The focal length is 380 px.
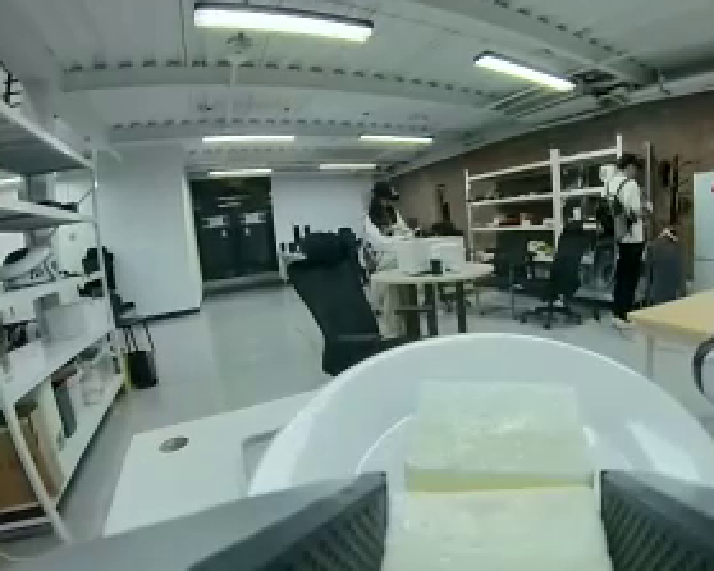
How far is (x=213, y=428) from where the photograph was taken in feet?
2.29

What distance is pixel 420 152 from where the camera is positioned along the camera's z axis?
210.34 inches

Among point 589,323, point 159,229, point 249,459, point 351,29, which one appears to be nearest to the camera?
point 249,459

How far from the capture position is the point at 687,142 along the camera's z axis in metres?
2.62

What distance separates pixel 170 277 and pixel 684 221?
20.706 feet

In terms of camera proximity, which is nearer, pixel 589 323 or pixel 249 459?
pixel 249 459

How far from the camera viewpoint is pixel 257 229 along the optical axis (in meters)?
5.86

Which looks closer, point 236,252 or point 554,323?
point 554,323

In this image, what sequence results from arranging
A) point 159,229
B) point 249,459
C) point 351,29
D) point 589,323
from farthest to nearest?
point 159,229
point 589,323
point 351,29
point 249,459

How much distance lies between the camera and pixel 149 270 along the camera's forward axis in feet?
18.15

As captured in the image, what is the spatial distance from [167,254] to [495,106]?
4763mm

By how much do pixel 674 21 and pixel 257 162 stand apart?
5204mm

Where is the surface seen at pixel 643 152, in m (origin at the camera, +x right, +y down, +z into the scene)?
(2.820, -1.438, 3.076)

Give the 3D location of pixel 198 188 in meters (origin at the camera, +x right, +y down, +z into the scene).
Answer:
(-2.288, -1.349, 5.631)

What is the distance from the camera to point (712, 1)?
153.1cm

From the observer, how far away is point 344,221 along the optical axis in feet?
19.54

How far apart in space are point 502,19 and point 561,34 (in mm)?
639

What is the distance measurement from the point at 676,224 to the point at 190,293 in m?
6.09

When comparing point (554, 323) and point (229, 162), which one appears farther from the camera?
point (229, 162)

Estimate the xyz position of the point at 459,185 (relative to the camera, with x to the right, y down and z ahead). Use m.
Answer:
(1.356, -1.402, 5.133)

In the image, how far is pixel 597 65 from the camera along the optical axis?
2654 millimetres

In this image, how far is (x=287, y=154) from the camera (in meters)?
5.59

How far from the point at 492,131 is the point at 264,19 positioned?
3.60 meters
